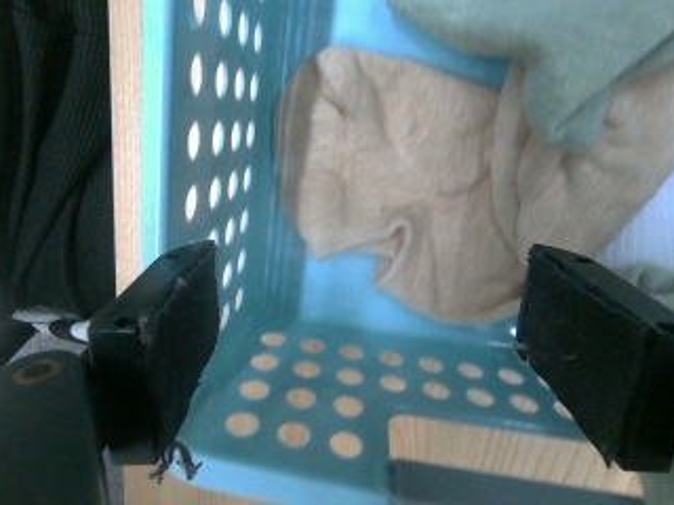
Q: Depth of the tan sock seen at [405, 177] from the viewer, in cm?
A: about 16.5 cm
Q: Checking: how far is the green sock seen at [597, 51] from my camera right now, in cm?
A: about 10.9 cm
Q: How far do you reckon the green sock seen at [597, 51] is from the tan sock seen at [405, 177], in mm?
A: about 70 mm
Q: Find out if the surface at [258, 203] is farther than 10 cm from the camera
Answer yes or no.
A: yes
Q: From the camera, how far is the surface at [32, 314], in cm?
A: about 32.0 cm
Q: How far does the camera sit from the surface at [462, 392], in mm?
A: about 161 mm
